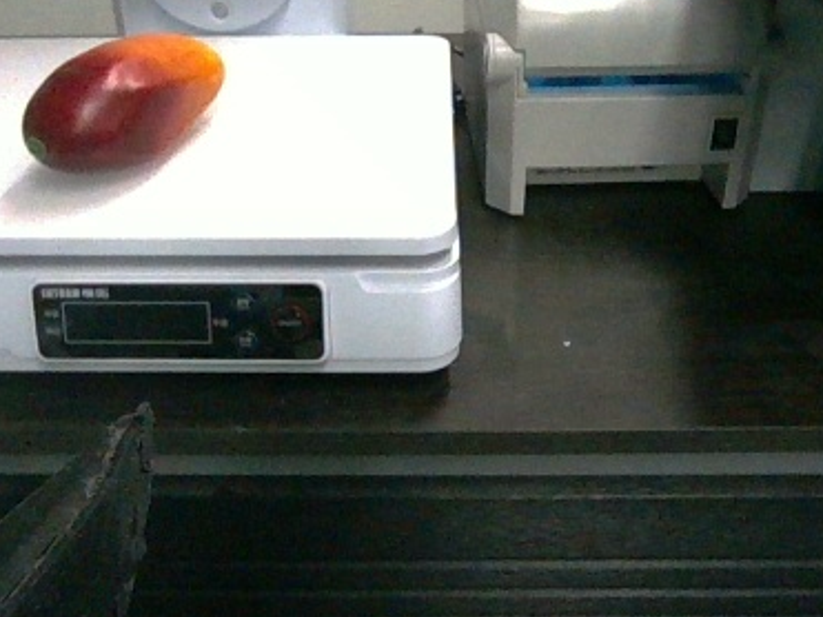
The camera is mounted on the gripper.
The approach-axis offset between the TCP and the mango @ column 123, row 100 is 31.5 centimeters.
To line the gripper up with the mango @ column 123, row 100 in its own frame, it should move 15.5 centimeters left and 8.4 centimeters down.
